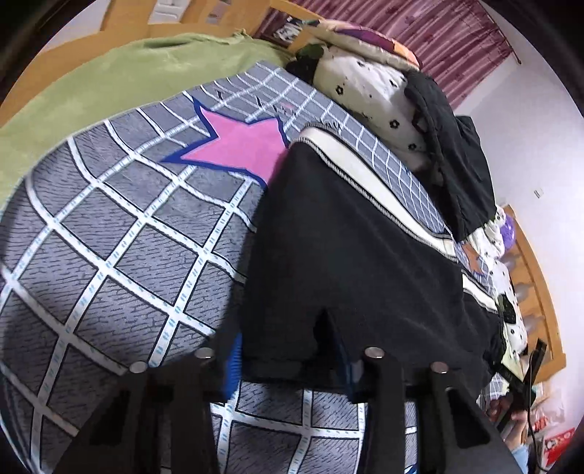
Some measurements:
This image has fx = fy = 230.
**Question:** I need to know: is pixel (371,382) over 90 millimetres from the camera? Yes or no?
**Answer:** no

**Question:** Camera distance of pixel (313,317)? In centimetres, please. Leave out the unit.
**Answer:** 11.8

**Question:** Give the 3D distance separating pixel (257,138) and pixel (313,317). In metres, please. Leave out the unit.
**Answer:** 0.184

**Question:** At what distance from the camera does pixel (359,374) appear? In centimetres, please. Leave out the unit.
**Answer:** 6.6

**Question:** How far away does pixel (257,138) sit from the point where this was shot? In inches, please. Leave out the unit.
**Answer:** 8.2

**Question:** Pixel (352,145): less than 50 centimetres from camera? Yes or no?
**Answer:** yes

